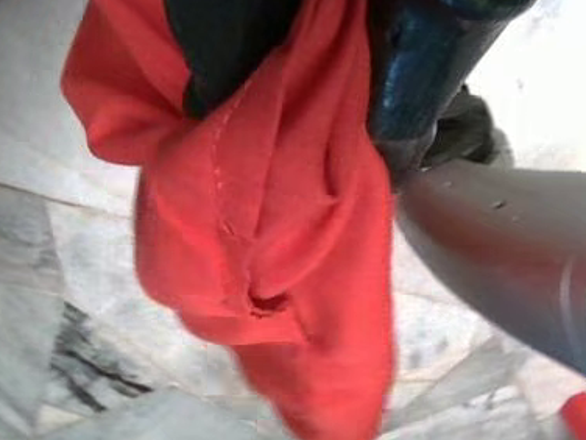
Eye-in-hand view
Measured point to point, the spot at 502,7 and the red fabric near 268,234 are 3 centimeters apart.
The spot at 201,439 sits 100 centimeters from the camera.
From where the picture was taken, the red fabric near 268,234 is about 7 centimeters away.
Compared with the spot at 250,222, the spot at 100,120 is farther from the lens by 4 centimeters.
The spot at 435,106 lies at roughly 7 centimeters from the camera.
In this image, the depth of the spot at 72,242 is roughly 81 centimeters.
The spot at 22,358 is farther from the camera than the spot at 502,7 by 82 centimeters.
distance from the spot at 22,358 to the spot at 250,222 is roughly 92 centimeters
